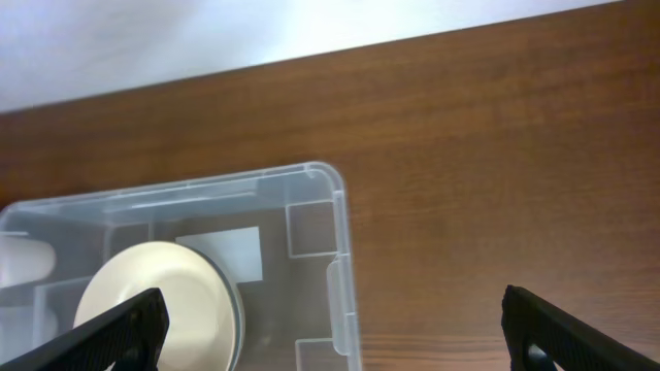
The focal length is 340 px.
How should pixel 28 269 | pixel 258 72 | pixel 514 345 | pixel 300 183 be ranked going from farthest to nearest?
pixel 258 72
pixel 28 269
pixel 300 183
pixel 514 345

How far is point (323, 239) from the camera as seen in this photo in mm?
434

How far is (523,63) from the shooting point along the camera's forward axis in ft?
1.406

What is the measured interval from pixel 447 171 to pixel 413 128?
72 mm

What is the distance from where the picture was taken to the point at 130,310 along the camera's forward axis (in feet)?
0.268

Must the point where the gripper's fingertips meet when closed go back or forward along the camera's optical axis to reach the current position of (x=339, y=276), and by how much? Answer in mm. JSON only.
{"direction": "forward", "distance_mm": 204}

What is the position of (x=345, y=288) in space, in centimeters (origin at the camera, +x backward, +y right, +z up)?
(-29.3, 1.7, -9.1)

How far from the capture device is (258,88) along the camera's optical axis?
1.628ft

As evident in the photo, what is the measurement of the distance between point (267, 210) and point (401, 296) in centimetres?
20.4

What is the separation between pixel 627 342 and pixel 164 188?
0.516 m

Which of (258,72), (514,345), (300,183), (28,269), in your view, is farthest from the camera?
(258,72)

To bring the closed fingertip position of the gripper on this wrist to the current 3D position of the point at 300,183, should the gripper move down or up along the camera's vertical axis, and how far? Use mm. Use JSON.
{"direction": "up", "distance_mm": 35}

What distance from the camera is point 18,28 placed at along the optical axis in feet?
1.266

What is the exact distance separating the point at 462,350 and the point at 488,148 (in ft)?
0.800

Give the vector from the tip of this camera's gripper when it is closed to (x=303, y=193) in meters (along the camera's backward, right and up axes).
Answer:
(-0.301, -0.027, 0.024)

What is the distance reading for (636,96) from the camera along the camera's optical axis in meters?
0.396

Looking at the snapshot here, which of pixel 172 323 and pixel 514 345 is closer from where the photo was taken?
pixel 514 345

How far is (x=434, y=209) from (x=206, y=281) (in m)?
0.299

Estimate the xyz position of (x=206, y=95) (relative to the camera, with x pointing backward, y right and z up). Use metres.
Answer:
(-0.511, -0.184, 0.136)

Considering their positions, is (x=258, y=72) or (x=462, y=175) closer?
(x=462, y=175)

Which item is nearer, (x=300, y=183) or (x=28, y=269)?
(x=300, y=183)

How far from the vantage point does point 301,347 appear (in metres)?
0.416

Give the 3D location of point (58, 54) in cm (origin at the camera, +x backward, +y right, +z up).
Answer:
(-43.7, -35.4, 17.2)

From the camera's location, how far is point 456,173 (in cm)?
42.0

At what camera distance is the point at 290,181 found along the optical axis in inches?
13.60

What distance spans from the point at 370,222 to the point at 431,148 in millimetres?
123

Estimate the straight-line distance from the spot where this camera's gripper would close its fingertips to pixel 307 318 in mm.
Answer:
354
